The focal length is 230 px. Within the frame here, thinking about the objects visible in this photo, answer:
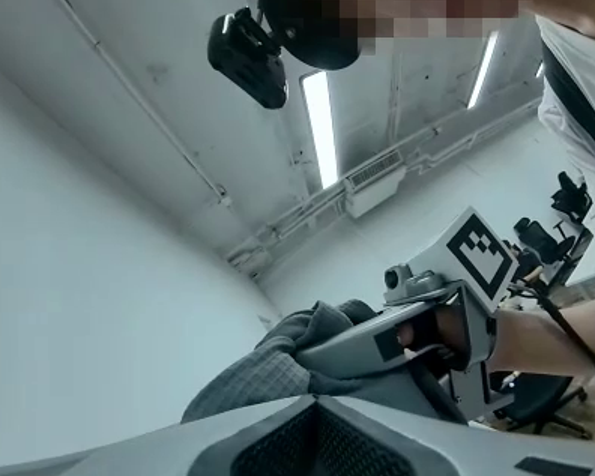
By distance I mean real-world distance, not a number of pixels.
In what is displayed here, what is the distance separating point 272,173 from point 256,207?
18.20 inches

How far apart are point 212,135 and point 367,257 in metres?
2.468

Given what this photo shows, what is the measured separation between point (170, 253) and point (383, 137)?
3107 millimetres

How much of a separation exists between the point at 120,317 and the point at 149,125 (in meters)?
1.337

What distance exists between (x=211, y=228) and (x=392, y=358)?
241.7cm

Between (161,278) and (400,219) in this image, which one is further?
(400,219)

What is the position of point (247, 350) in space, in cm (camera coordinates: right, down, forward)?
(-37.0, 78.6, 145.8)

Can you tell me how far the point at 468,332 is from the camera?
4.54 inches

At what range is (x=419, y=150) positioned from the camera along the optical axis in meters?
3.283

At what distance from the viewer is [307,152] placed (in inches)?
105.21

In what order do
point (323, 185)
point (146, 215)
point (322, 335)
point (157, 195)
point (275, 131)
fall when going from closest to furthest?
point (322, 335)
point (146, 215)
point (157, 195)
point (275, 131)
point (323, 185)

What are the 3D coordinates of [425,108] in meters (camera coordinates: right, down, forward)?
(1.935, -2.103, 3.130)

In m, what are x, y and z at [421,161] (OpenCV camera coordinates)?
(1.838, -1.223, 3.178)

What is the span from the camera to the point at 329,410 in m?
0.079

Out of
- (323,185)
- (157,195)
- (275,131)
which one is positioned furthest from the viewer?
(323,185)

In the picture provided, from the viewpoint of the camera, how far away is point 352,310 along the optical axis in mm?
188

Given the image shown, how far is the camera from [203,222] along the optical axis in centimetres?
221.6

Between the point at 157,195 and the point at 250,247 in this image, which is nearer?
the point at 157,195

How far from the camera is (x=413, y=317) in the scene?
0.141 meters

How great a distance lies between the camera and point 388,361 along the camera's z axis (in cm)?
12.6

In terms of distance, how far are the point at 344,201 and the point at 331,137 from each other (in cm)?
153.8

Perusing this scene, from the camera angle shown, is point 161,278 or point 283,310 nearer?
point 161,278

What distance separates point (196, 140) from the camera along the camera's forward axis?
1842 mm
